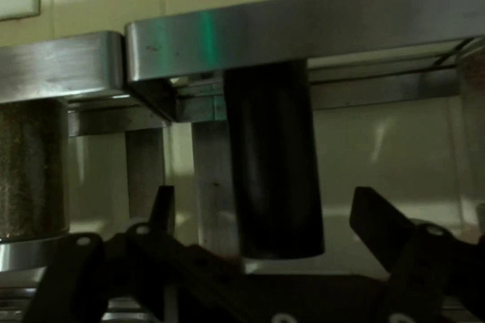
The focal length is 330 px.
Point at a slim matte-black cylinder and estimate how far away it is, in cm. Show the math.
Position in the image: (266, 89)
Endpoints: (232, 166), (316, 157)
Apparent size = sqrt((316 - 232)^2 + (166 - 157)^2) = 84 px
Actual size ≈ 3.8 cm
Depth = focal length * actual size / apparent size = 330 * 3.8 / 84 = 14.9 cm
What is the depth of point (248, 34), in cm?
12.8
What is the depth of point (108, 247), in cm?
11.2
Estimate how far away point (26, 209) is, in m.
0.161
